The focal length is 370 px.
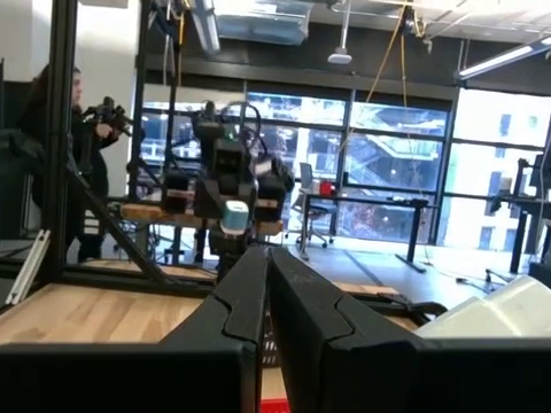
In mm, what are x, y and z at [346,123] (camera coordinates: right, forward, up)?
(827, 4550, 996)

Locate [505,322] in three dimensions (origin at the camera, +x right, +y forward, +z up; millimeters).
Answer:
(239, 414, -122)

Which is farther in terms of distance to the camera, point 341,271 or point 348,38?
point 348,38

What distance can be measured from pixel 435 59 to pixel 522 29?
32.67 inches

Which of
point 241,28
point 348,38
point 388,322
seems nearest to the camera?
point 388,322

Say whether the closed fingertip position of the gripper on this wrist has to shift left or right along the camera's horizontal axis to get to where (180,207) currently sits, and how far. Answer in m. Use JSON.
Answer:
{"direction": "left", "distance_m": 0.140}

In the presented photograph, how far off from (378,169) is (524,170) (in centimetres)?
143.6

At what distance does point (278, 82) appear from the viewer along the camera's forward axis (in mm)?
4378

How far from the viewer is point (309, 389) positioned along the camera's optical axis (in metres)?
0.070

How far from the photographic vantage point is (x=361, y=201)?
460.7 centimetres

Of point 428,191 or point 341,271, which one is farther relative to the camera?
point 428,191

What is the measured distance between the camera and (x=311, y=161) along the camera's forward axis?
14.993ft

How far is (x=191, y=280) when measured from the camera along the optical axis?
2.532ft

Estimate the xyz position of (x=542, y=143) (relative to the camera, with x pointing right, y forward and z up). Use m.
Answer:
(3.136, 4.700, 0.741)

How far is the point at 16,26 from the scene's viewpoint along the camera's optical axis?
10.213 ft

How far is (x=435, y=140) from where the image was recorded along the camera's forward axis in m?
4.631

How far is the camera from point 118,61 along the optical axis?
3332 mm

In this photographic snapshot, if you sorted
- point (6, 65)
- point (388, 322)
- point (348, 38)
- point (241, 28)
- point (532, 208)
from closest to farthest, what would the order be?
point (388, 322) < point (6, 65) < point (532, 208) < point (241, 28) < point (348, 38)

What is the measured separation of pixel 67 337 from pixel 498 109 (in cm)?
522.6

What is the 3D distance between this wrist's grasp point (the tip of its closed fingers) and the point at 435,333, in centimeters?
41.4

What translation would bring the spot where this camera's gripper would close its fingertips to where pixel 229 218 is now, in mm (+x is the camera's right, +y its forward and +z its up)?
(-61, 374, 2)

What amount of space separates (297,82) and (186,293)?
157.52 inches

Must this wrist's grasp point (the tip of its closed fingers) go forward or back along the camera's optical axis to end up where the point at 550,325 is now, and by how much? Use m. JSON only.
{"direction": "forward", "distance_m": 0.300}

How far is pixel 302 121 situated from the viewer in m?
4.508

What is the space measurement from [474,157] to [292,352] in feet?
17.105

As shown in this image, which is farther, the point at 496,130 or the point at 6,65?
the point at 496,130

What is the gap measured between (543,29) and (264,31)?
287.8 centimetres
